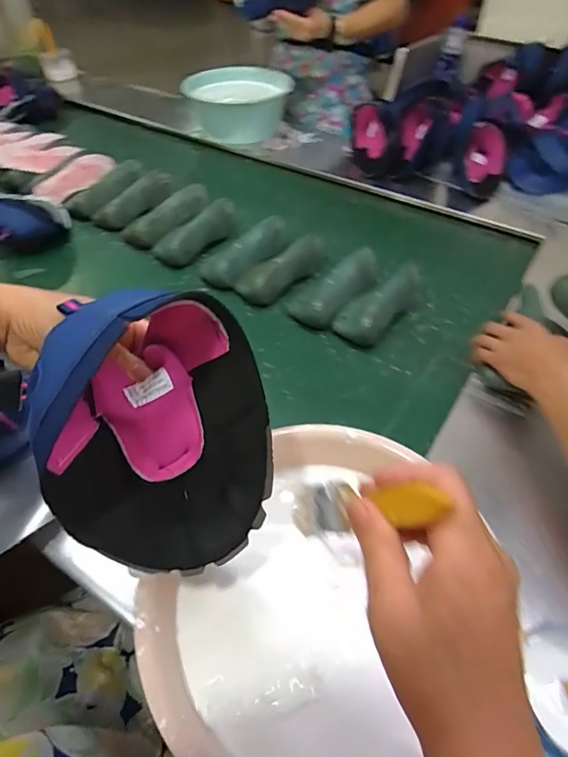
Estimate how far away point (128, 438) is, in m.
0.287
